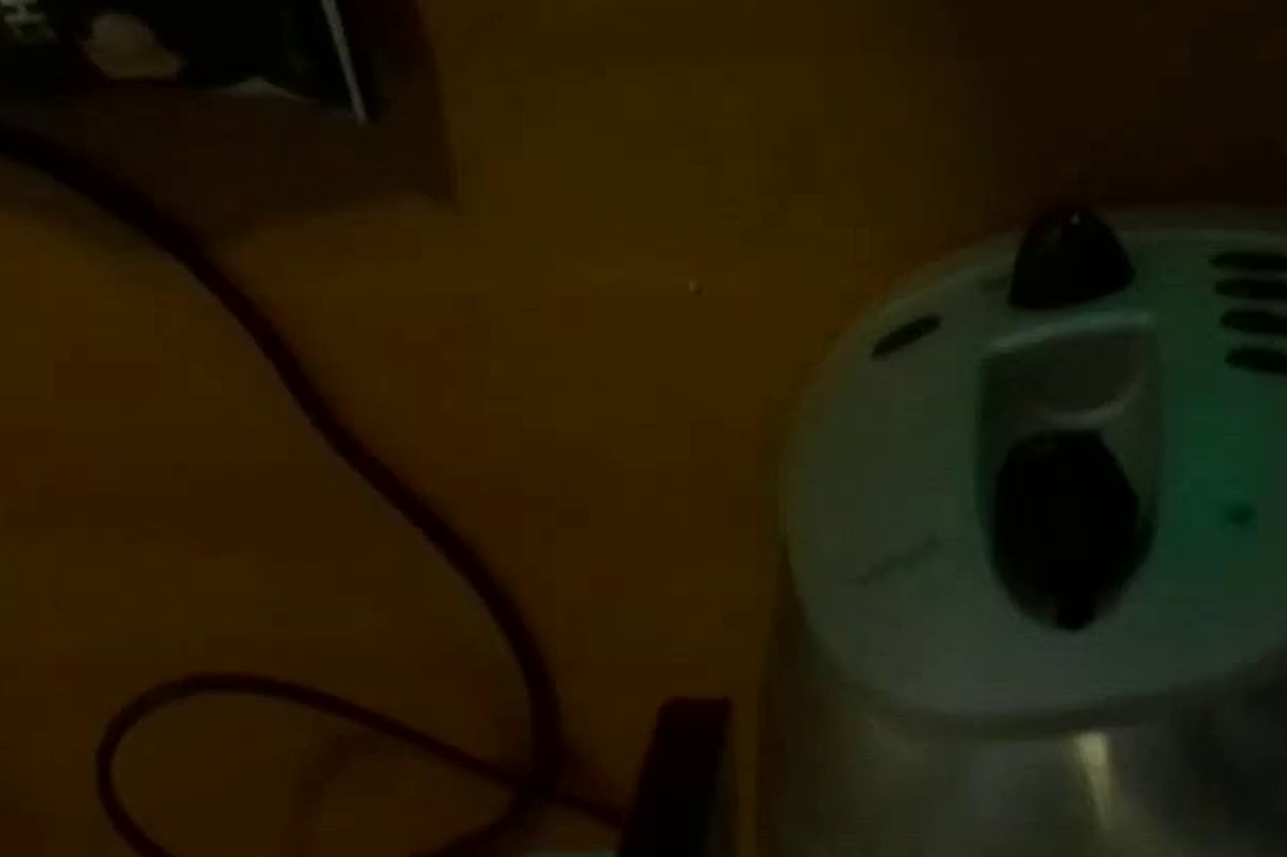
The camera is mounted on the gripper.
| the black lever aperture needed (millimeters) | 23 |
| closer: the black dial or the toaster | toaster |
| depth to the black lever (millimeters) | 221 |
